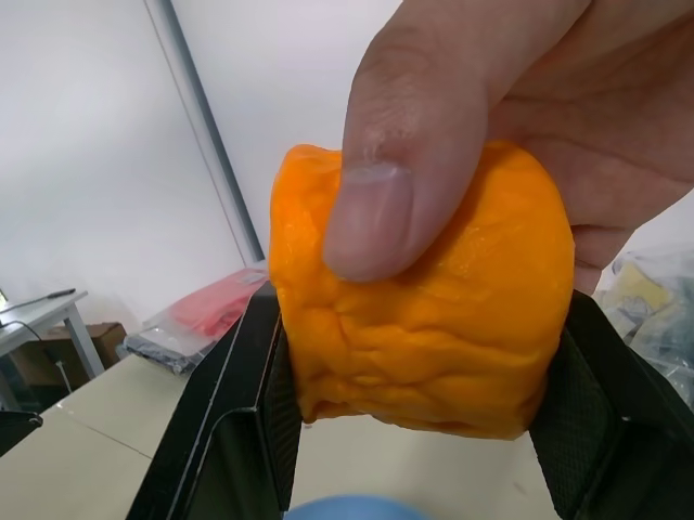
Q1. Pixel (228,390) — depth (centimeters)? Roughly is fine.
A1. roughly 6 centimeters

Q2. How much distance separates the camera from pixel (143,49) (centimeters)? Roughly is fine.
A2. roughly 90 centimeters

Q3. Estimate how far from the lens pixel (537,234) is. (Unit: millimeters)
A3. roughly 63 millimeters

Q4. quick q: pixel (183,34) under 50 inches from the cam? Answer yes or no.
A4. yes

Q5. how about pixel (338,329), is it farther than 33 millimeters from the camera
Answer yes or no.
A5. yes

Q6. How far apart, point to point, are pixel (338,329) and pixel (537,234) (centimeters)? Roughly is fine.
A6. roughly 3 centimeters

